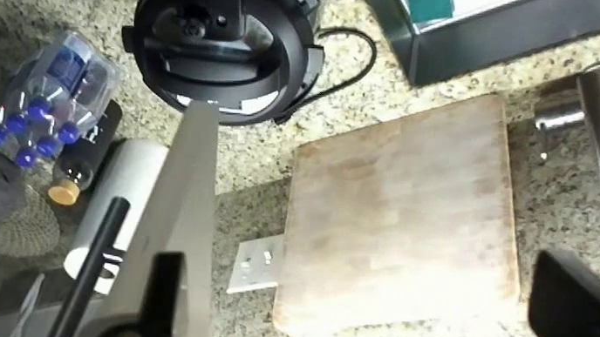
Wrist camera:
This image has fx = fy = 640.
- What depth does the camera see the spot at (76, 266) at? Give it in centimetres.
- 115.6 centimetres
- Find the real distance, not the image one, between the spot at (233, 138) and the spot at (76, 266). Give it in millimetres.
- 388 millimetres
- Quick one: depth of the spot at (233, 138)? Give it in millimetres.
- 1250 millimetres
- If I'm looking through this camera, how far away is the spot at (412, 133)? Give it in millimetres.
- 1116 millimetres
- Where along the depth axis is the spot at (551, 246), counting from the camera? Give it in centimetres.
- 92.8 centimetres
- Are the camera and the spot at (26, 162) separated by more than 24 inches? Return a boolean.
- true
